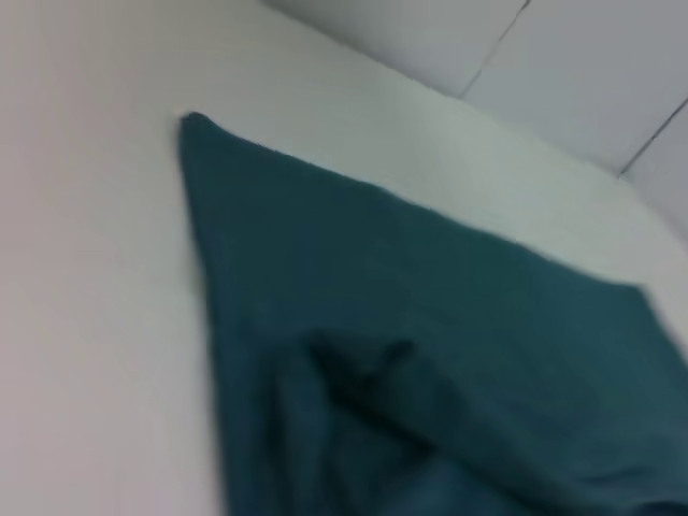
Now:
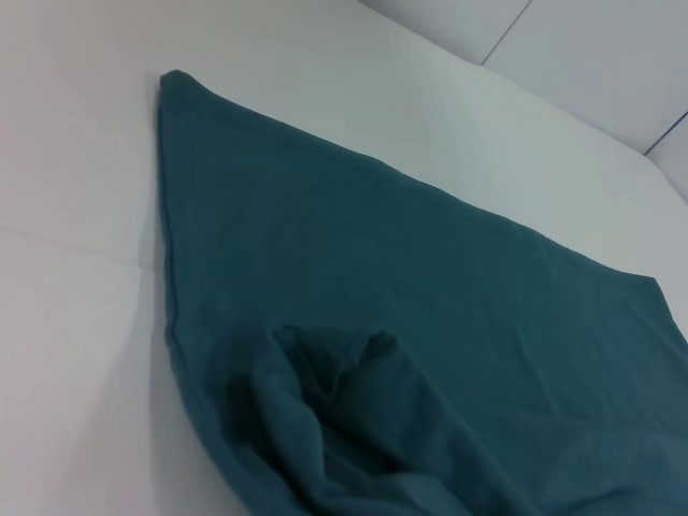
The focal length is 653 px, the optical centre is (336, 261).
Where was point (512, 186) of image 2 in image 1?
[500, 206]
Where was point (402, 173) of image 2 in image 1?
[401, 197]
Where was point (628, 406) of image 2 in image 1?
[628, 398]
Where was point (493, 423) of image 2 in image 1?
[510, 414]
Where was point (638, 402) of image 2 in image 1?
[637, 394]
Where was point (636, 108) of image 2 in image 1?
[606, 131]
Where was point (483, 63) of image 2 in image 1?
[460, 97]
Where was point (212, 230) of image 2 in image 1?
[242, 252]
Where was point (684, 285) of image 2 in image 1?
[667, 290]
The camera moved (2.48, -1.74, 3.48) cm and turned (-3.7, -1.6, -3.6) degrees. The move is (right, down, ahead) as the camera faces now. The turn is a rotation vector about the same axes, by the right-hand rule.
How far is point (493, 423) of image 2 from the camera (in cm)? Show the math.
In image 1: (510, 414)
Lens distortion: small
With the camera's turn undone = (510, 414) rotated by (3.7, 1.6, 3.6) degrees = (519, 382)
Disparity in y = 382 − 423 = -41 px
Pixels from centre = 382 − 261 = 121 px
Depth = (focal length × move down − pixels from centre × move ahead) / disparity = (653 × (-1.74) − 121 × 3.48) / (-41) = (-1136.22 − 421.08) / (-41) = -1557.3 / (-41) = 38.0 cm
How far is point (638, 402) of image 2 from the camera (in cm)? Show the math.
In image 1: (637, 394)
Lens distortion: small
With the camera's turn undone = (637, 394) rotated by (3.7, 1.6, 3.6) degrees = (648, 371)
Disparity in y = 371 − 402 = -31 px
Pixels from centre = 371 − 261 = 110 px
Depth = (focal length × move down − pixels from centre × move ahead) / disparity = (653 × (-1.74) − 110 × 3.48) / (-31) = (-1136.22 − 382.8) / (-31) = -1519.02 / (-31) = 49.0 cm
